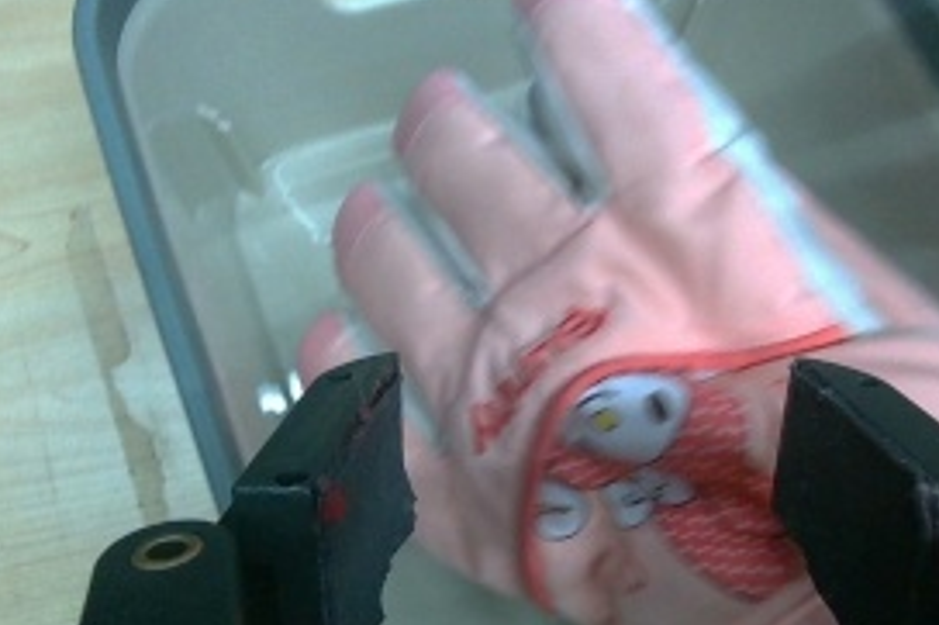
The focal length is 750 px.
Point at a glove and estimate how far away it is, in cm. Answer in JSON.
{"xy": [598, 274], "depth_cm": 12.8}
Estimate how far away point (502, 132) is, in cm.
15.1
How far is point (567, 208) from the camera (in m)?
0.14
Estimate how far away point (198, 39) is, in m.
0.19
